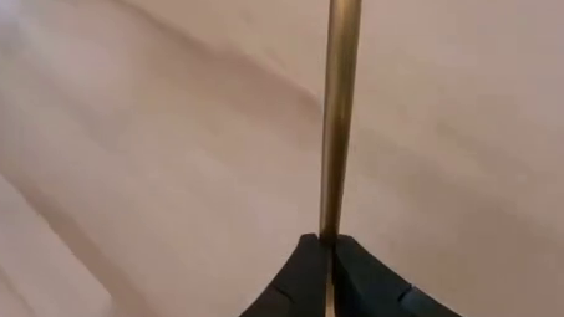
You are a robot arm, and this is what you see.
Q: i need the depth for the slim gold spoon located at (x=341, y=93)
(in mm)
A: The slim gold spoon located at (x=341, y=93) lies at roughly 171 millimetres from the camera.
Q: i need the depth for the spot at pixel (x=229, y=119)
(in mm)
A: The spot at pixel (x=229, y=119) lies at roughly 195 millimetres from the camera.
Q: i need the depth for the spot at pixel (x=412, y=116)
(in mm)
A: The spot at pixel (x=412, y=116) lies at roughly 156 millimetres from the camera.
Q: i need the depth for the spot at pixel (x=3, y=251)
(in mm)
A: The spot at pixel (x=3, y=251) lies at roughly 259 millimetres from the camera.
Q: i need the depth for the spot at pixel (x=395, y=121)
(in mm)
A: The spot at pixel (x=395, y=121) lies at roughly 159 millimetres from the camera.
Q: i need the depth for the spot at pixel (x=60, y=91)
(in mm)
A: The spot at pixel (x=60, y=91) lies at roughly 257 millimetres from the camera.
